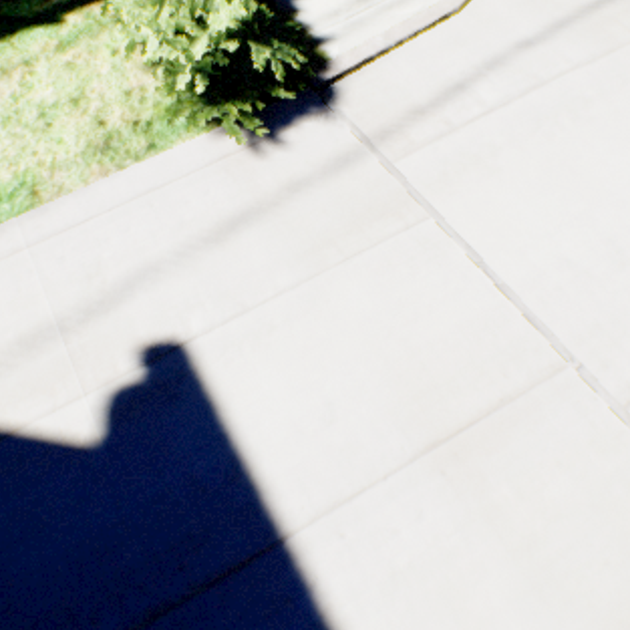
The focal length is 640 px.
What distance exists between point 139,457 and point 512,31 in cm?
439

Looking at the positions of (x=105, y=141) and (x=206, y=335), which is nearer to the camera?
(x=206, y=335)

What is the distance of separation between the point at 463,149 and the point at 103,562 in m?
3.50

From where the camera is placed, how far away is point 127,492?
11.6ft

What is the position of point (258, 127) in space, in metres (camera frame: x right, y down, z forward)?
(-0.45, -1.47, 4.83)

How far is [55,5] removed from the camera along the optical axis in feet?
18.7

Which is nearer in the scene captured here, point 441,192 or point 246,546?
point 246,546

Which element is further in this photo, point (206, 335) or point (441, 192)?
point (441, 192)

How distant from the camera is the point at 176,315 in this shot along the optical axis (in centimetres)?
405

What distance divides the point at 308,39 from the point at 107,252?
8.32ft

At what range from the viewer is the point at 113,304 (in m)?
4.09

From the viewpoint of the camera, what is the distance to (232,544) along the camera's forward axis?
11.2 ft

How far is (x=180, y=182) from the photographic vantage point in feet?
15.0

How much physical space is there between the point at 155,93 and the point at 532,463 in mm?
3835

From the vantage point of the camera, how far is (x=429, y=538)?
344cm

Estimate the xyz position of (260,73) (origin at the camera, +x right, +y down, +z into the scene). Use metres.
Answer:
(-0.44, -1.91, 4.83)

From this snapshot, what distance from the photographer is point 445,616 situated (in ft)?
10.8

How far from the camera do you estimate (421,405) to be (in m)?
3.77

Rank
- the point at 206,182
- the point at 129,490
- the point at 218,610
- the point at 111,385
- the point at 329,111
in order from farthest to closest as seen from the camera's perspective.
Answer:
the point at 329,111
the point at 206,182
the point at 111,385
the point at 129,490
the point at 218,610

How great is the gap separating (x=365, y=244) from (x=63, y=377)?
208 centimetres

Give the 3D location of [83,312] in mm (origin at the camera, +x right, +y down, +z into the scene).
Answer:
(-1505, -27, 4057)

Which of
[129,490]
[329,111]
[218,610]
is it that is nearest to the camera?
[218,610]

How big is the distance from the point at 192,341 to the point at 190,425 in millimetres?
528
